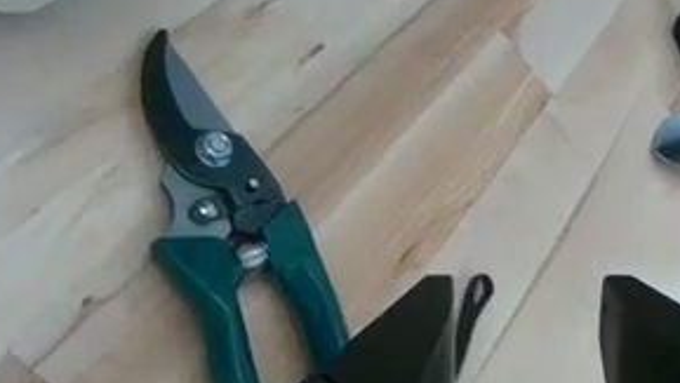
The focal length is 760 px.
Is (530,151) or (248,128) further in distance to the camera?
(530,151)

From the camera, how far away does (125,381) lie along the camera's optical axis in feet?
0.895

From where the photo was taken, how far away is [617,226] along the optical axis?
0.455 meters

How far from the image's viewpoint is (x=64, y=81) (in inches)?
11.79

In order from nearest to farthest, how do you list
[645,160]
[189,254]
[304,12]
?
[189,254] → [304,12] → [645,160]

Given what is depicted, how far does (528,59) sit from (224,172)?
0.246 meters

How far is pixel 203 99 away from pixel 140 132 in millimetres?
28

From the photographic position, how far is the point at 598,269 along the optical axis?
433mm

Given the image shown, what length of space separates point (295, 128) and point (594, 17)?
0.916ft

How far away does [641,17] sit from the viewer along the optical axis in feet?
1.831

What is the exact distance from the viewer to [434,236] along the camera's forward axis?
37.5 centimetres

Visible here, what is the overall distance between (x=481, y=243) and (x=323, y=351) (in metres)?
0.127

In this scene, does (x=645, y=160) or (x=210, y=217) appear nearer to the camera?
(x=210, y=217)

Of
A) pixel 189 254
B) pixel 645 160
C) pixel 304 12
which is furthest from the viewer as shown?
pixel 645 160

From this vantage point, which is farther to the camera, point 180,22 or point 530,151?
point 530,151

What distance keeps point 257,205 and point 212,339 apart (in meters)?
0.052

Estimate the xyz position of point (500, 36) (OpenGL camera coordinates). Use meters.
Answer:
(0.099, 0.096, -0.459)

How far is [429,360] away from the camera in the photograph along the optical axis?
0.079m

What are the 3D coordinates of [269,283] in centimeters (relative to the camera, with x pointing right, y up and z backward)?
(-2.7, -3.7, -31.4)

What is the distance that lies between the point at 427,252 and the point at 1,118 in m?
0.187

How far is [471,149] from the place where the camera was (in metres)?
0.413

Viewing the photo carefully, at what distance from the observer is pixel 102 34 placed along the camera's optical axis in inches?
12.40

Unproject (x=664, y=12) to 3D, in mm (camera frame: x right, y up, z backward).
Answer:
(262, 145, -583)
